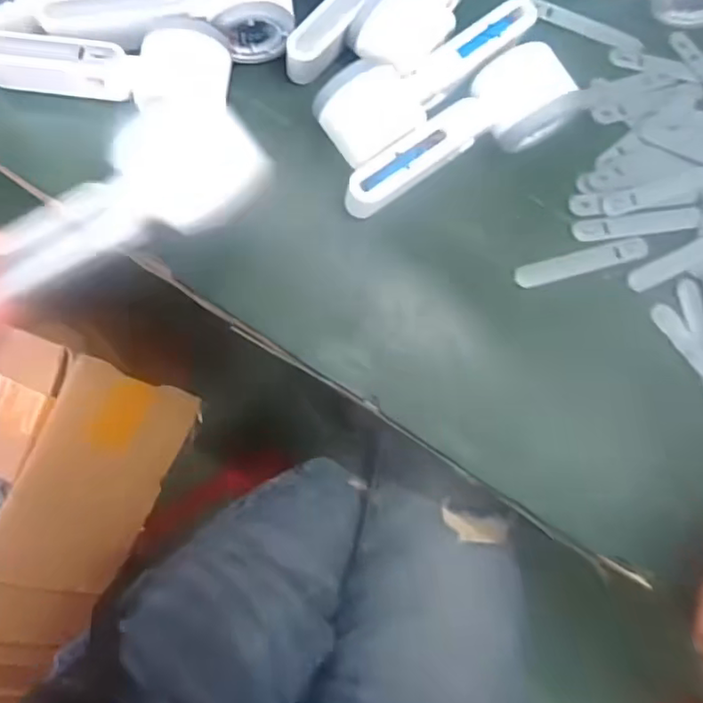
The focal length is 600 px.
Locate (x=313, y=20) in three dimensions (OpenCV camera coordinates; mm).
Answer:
(-24, -218, 360)

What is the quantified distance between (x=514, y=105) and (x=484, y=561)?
32.2 centimetres

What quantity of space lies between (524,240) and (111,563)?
0.497 m

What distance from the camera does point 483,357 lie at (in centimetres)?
40.3

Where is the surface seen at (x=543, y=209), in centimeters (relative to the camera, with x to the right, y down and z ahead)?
(12.9, -9.9, 41.5)

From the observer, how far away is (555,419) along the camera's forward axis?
41.0cm

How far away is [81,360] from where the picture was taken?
560 millimetres

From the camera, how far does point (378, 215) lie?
15.65 inches

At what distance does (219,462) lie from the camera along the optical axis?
0.905 meters

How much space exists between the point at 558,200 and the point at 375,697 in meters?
0.369

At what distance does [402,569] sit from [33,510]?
0.335 m

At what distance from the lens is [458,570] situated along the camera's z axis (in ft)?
1.594

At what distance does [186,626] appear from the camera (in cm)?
46.4

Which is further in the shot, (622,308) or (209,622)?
(209,622)

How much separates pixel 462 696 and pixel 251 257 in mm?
325

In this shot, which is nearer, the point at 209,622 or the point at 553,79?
the point at 553,79

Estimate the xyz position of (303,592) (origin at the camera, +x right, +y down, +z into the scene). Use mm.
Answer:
(-39, 168, 482)

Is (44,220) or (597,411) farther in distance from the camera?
(597,411)

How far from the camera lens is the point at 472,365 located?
0.402 meters

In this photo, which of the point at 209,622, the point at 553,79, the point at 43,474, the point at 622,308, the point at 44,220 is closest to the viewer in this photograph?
the point at 44,220

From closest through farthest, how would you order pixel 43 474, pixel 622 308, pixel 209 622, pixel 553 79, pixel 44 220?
pixel 44 220 < pixel 553 79 < pixel 622 308 < pixel 209 622 < pixel 43 474

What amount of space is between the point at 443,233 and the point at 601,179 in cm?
11.9

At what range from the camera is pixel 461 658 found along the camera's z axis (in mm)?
476
